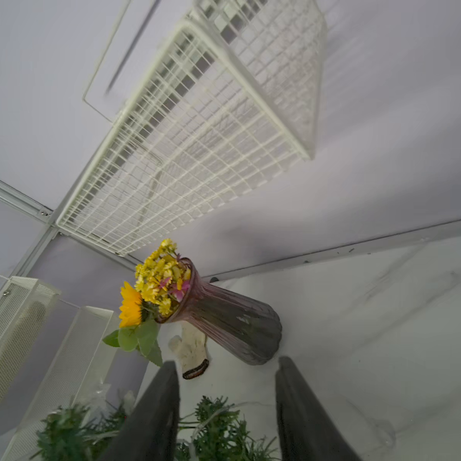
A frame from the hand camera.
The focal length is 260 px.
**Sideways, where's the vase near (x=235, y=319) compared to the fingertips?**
1.5 cm right

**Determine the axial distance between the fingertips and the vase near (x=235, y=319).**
~24.7 cm

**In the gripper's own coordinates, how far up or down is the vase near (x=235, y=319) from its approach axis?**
22.5 cm down

